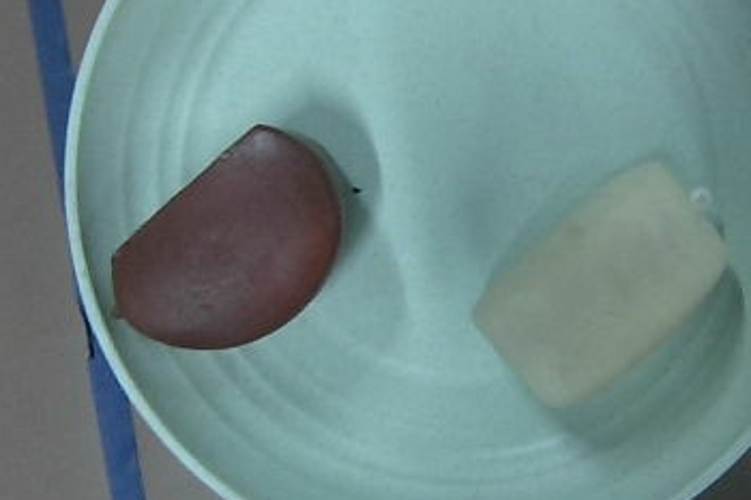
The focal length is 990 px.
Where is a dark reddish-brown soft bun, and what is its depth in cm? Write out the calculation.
Location: (234, 254)
Opposite edges: (147, 336), (327, 170)
Size in pixels = √((327 - 147)² + (336 - 170)²) = 245 px
Actual size ≈ 5.9 cm
Depth = focal length × actual size / size in pixels = 990 × 5.9 / 245 = 23.8 cm
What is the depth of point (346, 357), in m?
0.274
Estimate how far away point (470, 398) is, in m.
0.271
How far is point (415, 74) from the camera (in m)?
0.271
